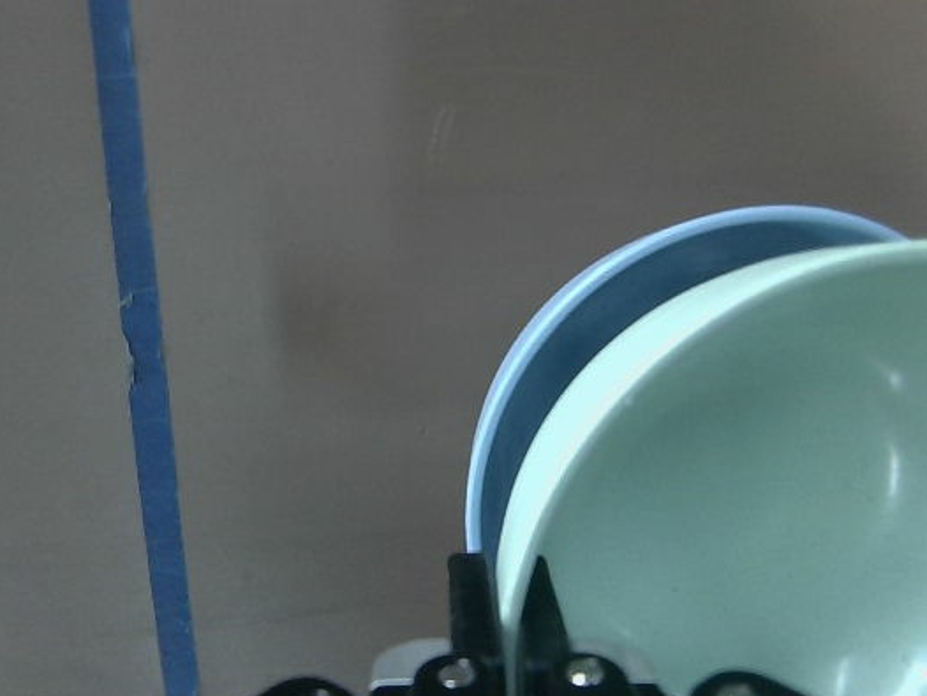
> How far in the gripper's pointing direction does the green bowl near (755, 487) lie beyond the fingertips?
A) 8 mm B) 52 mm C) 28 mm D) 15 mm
C
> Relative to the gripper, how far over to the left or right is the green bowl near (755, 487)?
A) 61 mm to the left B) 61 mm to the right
B
